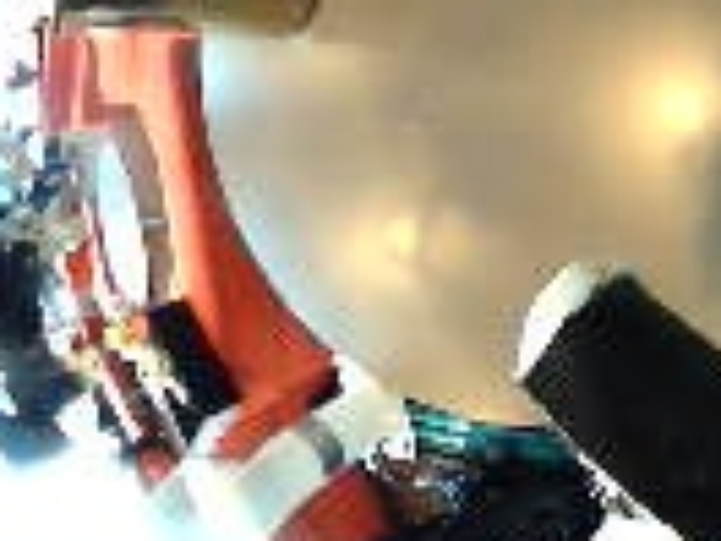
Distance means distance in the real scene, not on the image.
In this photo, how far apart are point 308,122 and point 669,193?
411 millimetres

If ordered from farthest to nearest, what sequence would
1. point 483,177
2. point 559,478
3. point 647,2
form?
1. point 559,478
2. point 483,177
3. point 647,2

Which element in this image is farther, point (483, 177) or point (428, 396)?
point (428, 396)

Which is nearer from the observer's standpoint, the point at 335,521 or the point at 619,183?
the point at 619,183

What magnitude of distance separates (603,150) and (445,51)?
0.574 ft

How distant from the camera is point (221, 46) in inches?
24.31

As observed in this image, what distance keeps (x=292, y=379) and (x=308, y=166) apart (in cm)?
106.9

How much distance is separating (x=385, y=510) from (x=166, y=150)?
1.897 metres

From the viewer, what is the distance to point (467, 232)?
38.8cm

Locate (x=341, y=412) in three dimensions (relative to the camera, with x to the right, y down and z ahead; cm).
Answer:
(-3.4, 21.0, 60.7)

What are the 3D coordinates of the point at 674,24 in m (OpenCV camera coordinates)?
(0.210, -0.185, 0.213)

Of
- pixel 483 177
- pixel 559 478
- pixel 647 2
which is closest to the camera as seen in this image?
pixel 647 2

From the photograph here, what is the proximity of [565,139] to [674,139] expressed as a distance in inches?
3.44

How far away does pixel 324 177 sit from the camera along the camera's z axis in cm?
51.1

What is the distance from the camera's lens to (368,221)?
18.79 inches

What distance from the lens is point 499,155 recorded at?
34.4 cm

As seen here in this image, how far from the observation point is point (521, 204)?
0.339 meters

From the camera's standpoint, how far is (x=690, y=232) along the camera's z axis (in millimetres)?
240

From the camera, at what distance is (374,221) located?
472 mm

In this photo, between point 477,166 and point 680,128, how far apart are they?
17.7 cm

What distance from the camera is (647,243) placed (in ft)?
0.877

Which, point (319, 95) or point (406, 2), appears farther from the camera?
point (319, 95)

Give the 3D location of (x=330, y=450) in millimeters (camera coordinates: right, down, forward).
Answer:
(-51, 252, 564)
